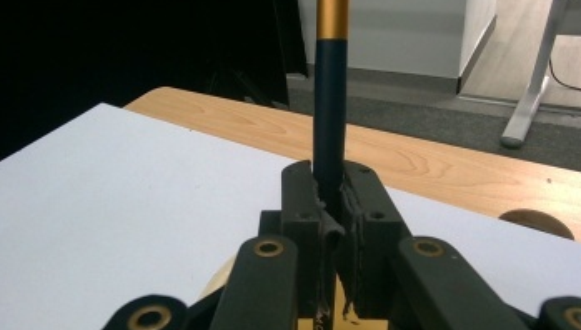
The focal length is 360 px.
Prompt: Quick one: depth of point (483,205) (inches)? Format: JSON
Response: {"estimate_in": 11.3}

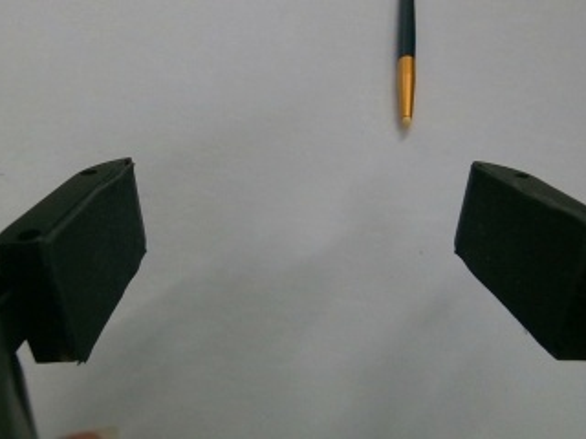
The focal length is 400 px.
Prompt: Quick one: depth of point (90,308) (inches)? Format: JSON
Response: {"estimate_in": 2.9}

